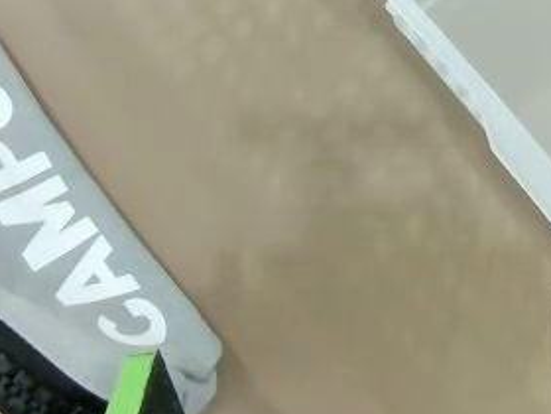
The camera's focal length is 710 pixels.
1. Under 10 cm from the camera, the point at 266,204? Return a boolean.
false
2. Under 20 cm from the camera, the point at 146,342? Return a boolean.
false
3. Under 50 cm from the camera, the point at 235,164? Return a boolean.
true
